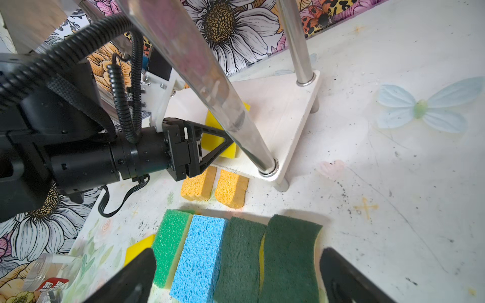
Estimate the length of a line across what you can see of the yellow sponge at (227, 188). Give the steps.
Actual size ≈ 5.4 cm
Endpoints: (217, 185), (244, 193)
Size in pixels = √((244 - 217)² + (193 - 185)²) = 28 px
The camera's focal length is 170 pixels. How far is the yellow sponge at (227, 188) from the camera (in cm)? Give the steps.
Distance from the camera = focal length · actual size / size in pixels = 170 · 5.4 / 28 = 32.8 cm
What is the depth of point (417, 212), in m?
0.19
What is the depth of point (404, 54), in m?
0.29
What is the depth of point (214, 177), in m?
0.38
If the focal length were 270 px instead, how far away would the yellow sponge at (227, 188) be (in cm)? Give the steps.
Distance from the camera = focal length · actual size / size in pixels = 270 · 5.4 / 28 = 52.1 cm
